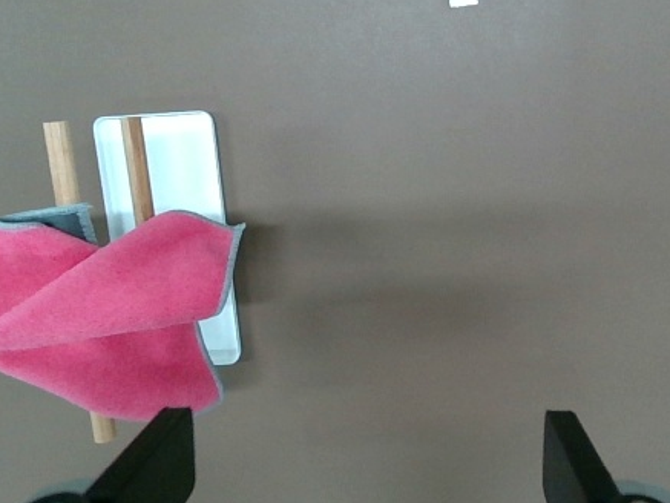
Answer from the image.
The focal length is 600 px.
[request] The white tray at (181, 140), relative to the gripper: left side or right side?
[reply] left
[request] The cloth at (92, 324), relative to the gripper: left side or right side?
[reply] left
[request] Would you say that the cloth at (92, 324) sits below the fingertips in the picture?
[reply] no
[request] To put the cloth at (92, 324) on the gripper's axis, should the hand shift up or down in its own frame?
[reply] down
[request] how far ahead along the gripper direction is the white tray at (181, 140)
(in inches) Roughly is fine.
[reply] 15 in
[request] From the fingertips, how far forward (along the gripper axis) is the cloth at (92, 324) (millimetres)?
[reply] 233 mm
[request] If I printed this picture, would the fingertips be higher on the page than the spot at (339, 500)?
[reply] yes
